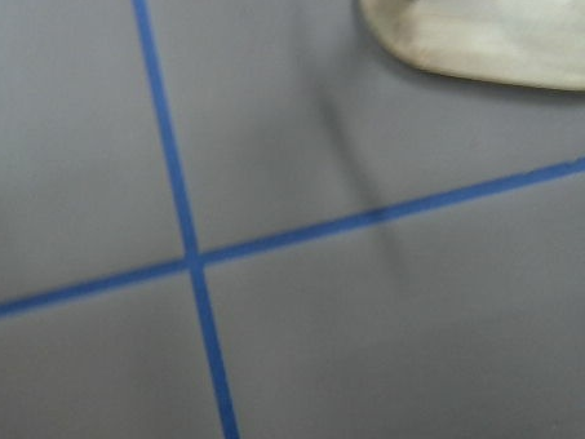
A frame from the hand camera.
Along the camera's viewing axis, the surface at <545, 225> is 40.6 centimeters out.
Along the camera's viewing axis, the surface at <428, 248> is 40.6 centimeters out.
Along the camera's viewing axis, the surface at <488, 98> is 41.7 centimeters out.
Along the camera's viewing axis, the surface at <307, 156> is 41.4 centimeters out.
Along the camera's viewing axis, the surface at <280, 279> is 40.5 centimeters out.
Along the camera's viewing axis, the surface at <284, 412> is 39.5 centimeters out.
